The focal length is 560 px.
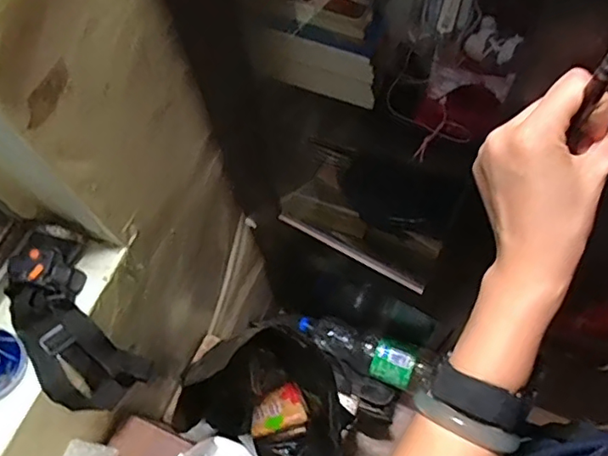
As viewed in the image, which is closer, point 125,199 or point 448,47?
point 125,199

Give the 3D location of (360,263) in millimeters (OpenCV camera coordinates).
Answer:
(84, 52, 826)

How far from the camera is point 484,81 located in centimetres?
85.9

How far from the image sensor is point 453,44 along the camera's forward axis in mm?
925

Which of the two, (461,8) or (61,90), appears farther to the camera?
(461,8)

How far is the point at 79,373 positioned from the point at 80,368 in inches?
0.89

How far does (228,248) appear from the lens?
0.947m

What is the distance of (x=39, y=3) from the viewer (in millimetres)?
415

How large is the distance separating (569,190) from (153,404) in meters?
0.808

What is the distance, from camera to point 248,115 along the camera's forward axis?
2.193 ft

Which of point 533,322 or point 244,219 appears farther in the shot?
point 244,219

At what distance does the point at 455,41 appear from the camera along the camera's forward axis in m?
0.921

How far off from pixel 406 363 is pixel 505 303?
2.878 ft

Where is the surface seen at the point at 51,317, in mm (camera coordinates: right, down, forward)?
(-261, 92, 601)

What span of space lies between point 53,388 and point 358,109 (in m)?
0.450

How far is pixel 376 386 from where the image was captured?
1.220 m

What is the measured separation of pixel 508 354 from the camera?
33.9 cm

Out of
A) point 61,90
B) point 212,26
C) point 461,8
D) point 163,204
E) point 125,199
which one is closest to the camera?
point 61,90

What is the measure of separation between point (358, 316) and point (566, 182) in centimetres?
92.9

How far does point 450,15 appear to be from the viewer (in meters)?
0.893

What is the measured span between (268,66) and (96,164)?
22.5 cm

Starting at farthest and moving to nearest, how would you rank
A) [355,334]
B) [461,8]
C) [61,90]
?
[355,334]
[461,8]
[61,90]

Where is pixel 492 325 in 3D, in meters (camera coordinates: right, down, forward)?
(0.117, 0.061, 0.347)
